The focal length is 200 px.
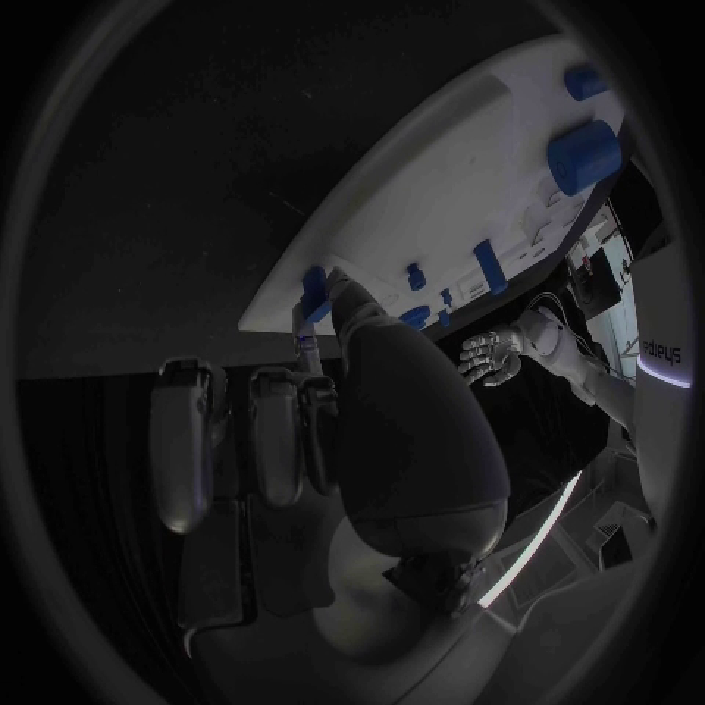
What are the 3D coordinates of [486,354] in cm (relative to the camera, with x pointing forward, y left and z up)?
(39.4, -32.4, -0.5)

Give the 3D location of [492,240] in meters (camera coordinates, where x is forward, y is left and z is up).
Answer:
(0.137, -0.128, 0.079)

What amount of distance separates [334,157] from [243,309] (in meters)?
0.12

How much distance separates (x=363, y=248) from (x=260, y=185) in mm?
65

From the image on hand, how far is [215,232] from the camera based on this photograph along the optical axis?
8.2 cm

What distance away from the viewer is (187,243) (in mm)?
78

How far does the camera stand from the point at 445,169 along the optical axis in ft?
0.24

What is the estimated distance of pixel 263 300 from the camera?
0.14 metres

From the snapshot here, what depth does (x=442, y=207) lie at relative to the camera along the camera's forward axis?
0.10m

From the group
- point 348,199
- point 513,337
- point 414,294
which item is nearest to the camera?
point 348,199

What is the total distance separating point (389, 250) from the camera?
0.12 meters

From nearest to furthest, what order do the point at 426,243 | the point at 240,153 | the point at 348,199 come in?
the point at 240,153 < the point at 348,199 < the point at 426,243

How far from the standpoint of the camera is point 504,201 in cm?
9.7

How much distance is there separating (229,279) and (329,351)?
0.23 metres

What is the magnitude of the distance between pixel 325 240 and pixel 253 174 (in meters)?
0.05

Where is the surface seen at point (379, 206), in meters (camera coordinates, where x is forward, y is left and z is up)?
(0.089, -0.016, 0.059)

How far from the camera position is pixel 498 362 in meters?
0.39

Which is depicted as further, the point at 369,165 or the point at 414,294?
the point at 414,294

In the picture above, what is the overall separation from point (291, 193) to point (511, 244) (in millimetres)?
255

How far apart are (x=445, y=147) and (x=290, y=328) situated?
176 millimetres

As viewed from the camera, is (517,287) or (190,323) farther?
(517,287)

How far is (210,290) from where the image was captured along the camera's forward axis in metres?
0.12
